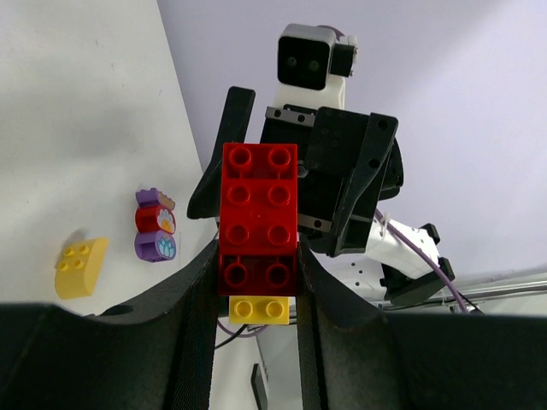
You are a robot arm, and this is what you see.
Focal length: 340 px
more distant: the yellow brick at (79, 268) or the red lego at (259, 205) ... yellow brick
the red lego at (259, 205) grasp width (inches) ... 1.2
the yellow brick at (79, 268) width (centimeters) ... 3.5
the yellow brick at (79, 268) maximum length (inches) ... 2.2
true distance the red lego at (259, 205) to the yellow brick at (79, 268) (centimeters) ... 25.5
